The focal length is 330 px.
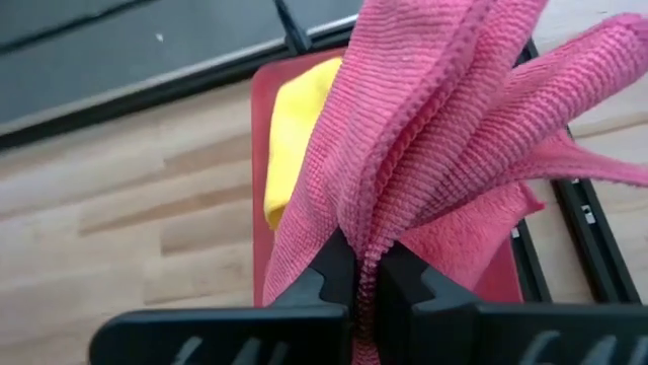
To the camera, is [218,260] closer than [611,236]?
No

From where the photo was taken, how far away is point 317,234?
0.109 metres

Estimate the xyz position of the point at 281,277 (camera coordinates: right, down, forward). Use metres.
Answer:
(-0.017, 0.034, 0.120)

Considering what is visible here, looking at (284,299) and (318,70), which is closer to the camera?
(284,299)

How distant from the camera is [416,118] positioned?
0.081 m

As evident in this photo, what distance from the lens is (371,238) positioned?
86 mm

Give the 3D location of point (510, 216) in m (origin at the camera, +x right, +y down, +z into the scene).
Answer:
(0.079, 0.014, 0.141)

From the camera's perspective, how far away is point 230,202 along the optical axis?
0.360 metres

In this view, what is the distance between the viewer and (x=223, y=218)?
0.357 metres

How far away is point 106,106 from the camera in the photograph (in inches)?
17.04

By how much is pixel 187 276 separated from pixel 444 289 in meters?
0.343

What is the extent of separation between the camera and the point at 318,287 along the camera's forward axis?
65 mm

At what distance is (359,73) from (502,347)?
8.2 cm

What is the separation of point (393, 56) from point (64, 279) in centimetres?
47.0

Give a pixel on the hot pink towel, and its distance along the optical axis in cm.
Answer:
(435, 152), 8.3 cm

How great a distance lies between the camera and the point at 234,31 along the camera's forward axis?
418mm

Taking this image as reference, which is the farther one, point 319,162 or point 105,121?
point 105,121

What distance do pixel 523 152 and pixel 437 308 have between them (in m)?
0.056
